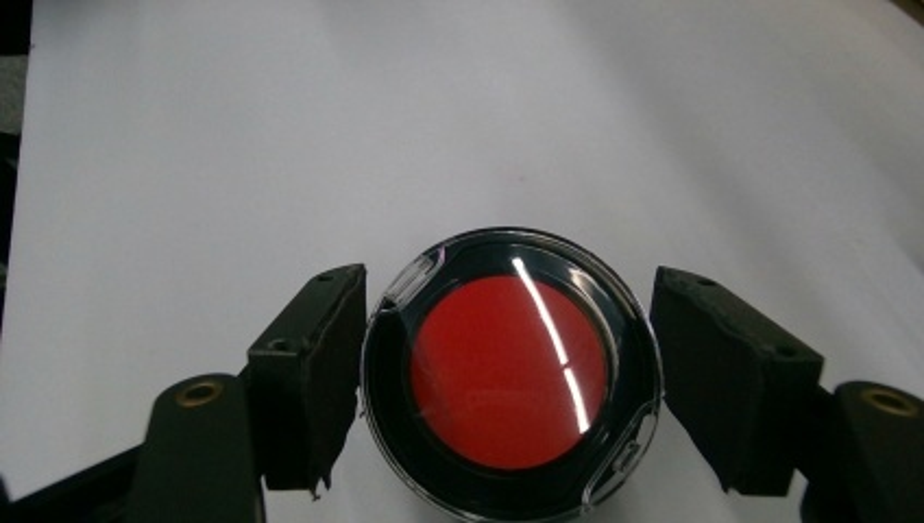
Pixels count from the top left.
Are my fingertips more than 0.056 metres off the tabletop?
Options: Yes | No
No
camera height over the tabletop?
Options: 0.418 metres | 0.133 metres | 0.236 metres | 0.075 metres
0.133 metres
